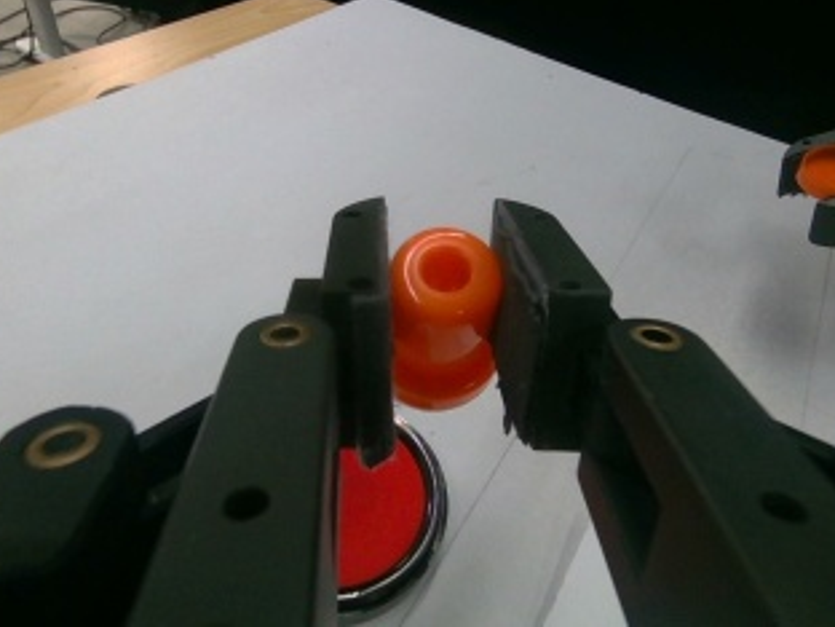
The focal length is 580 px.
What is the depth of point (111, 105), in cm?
32.9
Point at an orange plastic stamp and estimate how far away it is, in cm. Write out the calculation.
Position in the image: (442, 266)
Opposite edges: (446, 229), (446, 408)
Size in the image = 408 - 229 = 179 px
Physical size ≈ 3.2 cm
Depth = focal length · physical size / size in the image = 580 · 3.2 / 179 = 10.4 cm
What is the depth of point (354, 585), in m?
0.155
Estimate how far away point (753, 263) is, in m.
0.300
